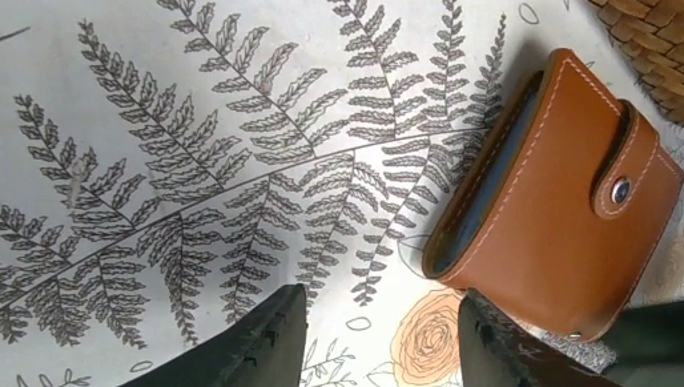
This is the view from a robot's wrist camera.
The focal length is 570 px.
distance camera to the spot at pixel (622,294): 217 millimetres
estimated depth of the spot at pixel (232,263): 144 millimetres
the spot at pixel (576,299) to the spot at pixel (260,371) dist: 144 millimetres
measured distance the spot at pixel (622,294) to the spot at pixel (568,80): 101 millimetres
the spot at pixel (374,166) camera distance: 157 millimetres
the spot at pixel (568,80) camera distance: 164 millimetres
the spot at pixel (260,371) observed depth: 97 millimetres
